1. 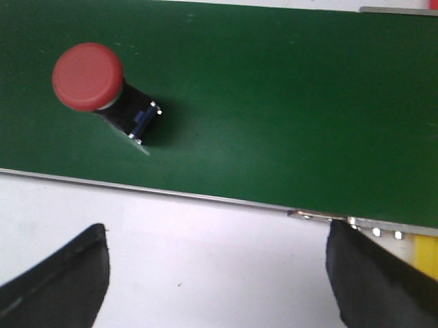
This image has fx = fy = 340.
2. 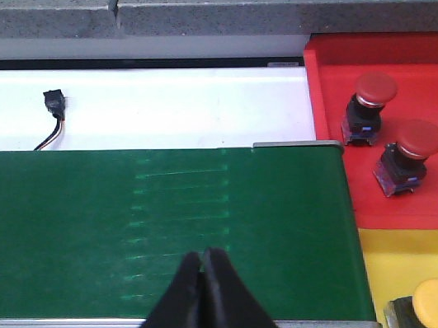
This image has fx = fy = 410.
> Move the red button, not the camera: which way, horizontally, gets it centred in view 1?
right
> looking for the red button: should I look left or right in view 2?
right
